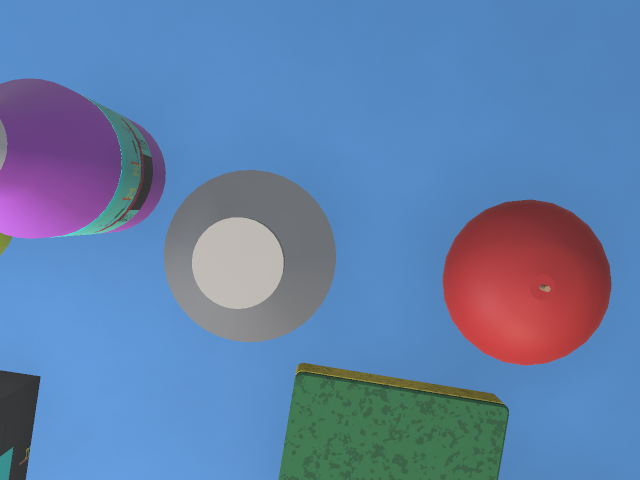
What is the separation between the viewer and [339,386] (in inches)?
19.15

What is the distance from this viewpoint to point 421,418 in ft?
1.60

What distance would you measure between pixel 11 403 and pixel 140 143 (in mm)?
136

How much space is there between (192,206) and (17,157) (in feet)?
0.26

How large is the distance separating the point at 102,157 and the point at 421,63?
202 mm

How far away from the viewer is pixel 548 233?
0.45 m

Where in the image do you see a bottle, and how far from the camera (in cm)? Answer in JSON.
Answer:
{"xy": [249, 256], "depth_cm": 33.2}

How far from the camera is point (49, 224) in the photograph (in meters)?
0.37

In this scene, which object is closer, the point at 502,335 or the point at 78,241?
the point at 502,335

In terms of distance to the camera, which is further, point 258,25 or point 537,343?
point 258,25

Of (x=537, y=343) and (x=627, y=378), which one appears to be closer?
(x=537, y=343)

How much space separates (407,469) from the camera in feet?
1.60

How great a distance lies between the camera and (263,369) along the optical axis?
0.52 metres

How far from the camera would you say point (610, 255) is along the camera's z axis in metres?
0.52

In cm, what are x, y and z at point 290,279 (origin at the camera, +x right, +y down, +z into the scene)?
(-1.0, 1.4, 36.1)

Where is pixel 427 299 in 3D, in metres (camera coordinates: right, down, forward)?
(0.055, 0.030, 0.521)

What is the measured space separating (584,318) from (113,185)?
215mm

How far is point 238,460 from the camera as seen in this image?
1.715 feet
